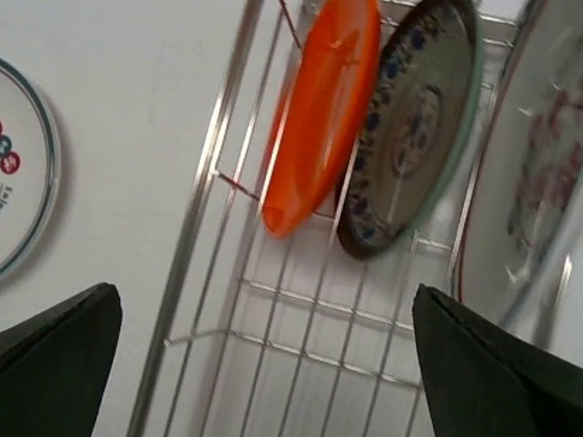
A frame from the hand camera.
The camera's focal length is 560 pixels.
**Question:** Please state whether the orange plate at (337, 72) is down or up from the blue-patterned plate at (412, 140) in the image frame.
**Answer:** up

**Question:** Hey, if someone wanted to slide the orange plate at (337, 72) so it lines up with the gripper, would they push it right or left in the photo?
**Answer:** left

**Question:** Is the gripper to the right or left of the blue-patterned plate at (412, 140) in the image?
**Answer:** left

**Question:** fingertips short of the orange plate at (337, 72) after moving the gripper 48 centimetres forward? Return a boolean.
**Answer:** false

